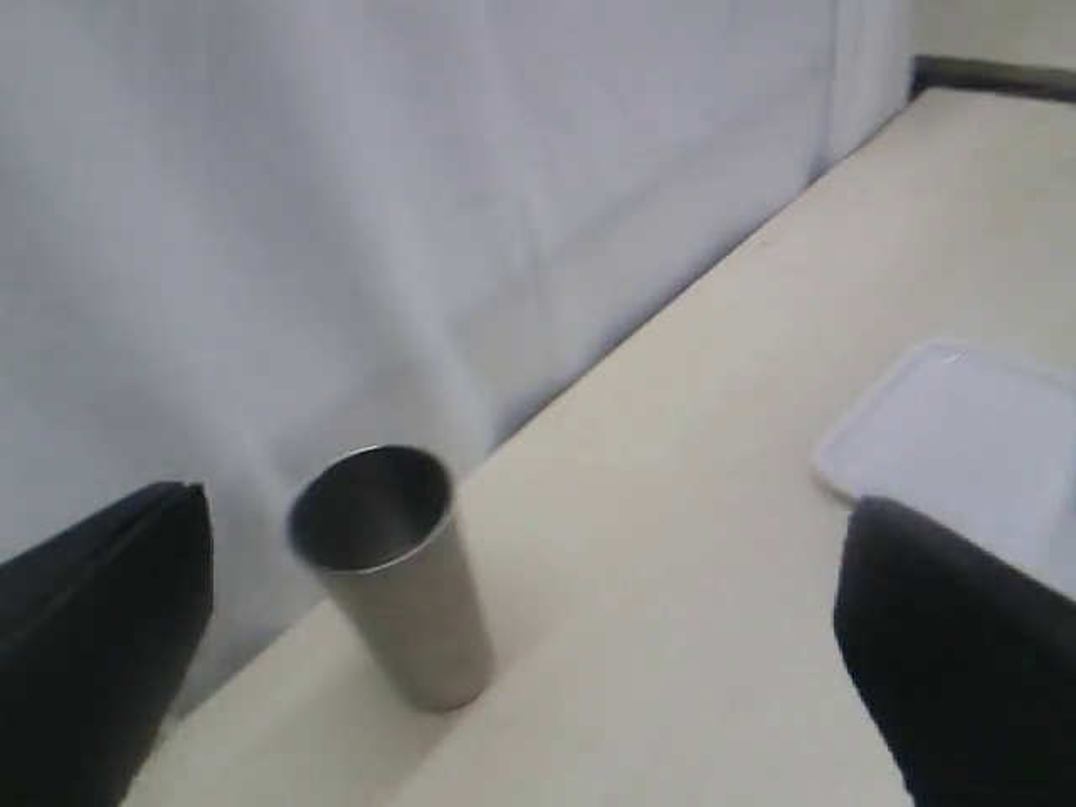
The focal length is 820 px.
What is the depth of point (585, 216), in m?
0.66
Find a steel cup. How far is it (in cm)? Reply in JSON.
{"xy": [395, 570], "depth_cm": 39.1}
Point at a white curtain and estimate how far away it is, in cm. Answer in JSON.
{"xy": [421, 204], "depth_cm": 53.1}
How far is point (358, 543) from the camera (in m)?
0.47
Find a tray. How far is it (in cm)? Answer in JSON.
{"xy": [957, 419], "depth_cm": 59.0}
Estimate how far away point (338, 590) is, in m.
0.40
